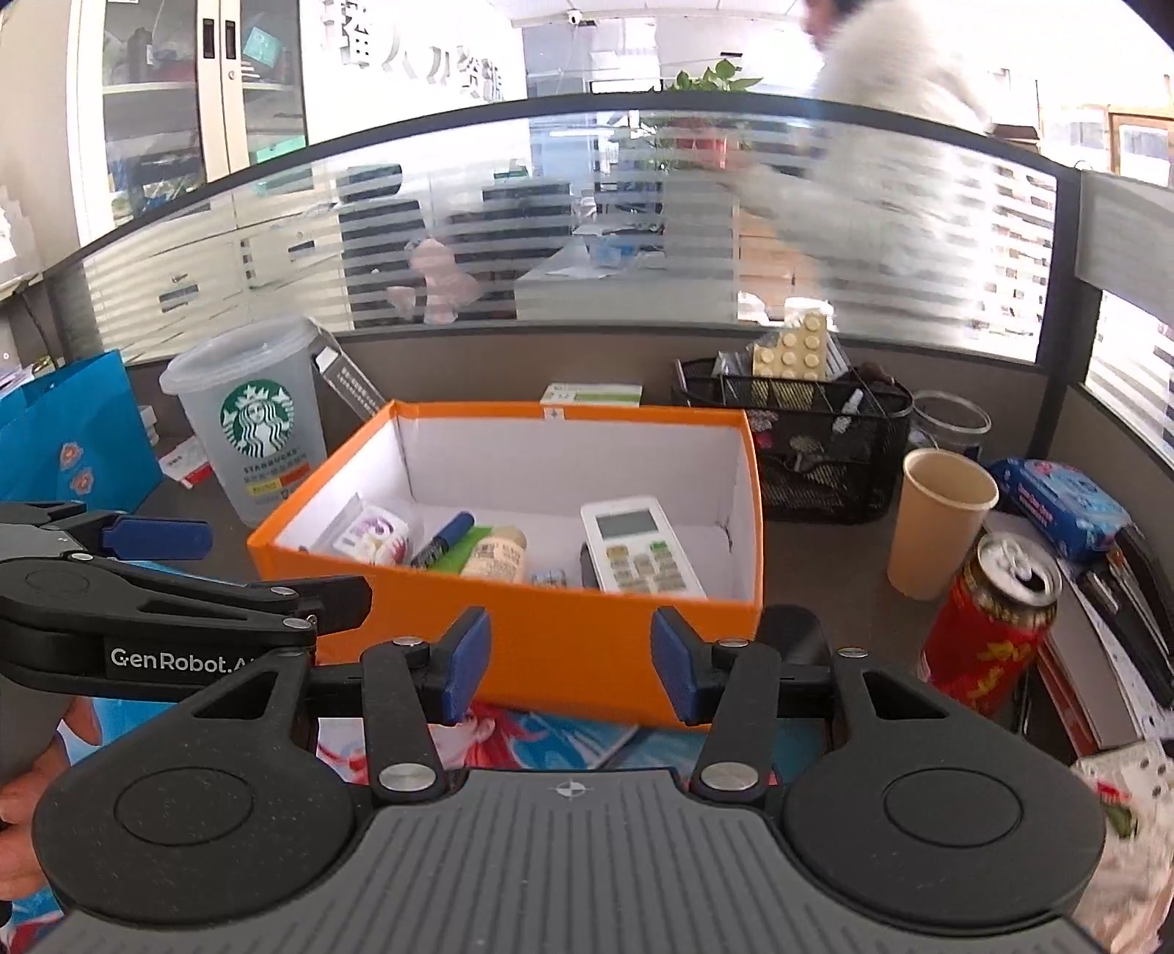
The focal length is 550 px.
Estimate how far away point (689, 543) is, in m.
0.423
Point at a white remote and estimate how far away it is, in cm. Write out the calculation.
Location: (638, 547)
Edges: (591, 563), (678, 542)
Size in the image = sqrt((678 - 591)^2 + (563 - 542)^2) = 89 px
Physical size: about 5.6 cm
Distance from the camera = focal length * physical size / size in the image = 550 * 5.6 / 89 = 34.6 cm
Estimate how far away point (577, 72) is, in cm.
376.7
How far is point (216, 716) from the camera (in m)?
0.066
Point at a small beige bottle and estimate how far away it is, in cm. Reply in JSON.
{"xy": [500, 555], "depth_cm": 36.8}
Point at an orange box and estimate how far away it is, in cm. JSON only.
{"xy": [566, 653], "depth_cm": 25.8}
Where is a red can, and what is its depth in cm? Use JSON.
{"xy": [991, 623], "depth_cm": 20.0}
